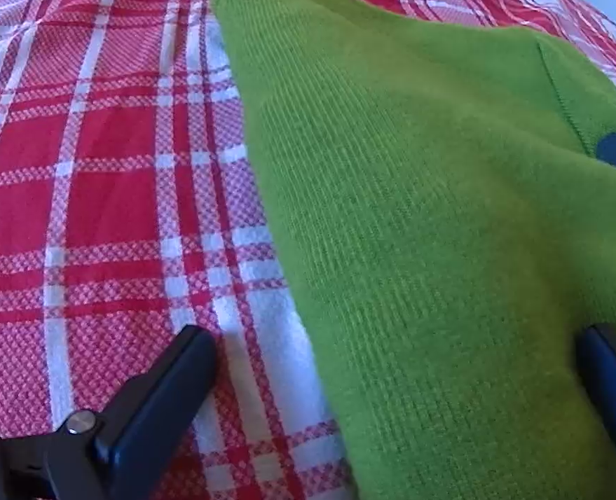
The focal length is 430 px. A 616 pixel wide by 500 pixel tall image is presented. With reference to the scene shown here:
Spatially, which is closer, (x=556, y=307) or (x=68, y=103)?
(x=556, y=307)

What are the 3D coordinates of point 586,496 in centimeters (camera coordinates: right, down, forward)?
(5.9, 5.9, 7.0)

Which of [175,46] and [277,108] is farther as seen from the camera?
[175,46]

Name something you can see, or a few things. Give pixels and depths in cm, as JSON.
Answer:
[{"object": "green knitted garment", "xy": [442, 219], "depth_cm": 9.5}, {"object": "red-and-white plaid woven spread", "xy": [55, 177], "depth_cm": 13.7}]

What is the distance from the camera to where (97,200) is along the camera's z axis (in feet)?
0.448

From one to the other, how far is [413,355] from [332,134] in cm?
6.1

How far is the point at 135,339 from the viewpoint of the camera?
115 millimetres

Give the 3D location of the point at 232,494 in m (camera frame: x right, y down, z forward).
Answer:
(-0.022, 0.063, 0.096)

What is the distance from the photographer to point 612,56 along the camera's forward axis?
34.1 cm

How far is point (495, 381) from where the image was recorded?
8.2 centimetres

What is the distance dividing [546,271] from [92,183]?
5.93 inches

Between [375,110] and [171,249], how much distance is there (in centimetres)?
7.6

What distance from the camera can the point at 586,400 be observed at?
8.5 cm

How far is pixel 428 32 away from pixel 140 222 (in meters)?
0.162

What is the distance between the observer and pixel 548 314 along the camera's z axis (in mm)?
94

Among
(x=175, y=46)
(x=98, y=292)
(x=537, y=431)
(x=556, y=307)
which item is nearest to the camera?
(x=537, y=431)

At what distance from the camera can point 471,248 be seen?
3.65 inches

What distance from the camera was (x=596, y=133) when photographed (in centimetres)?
16.0
